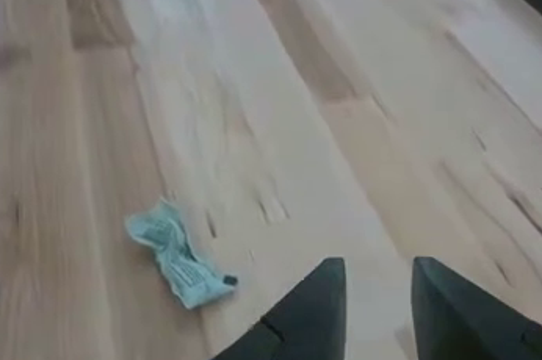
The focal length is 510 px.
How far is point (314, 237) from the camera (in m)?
0.25
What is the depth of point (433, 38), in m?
0.38
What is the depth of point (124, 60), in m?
0.32
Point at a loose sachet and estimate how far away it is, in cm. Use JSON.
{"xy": [180, 257], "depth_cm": 22.3}
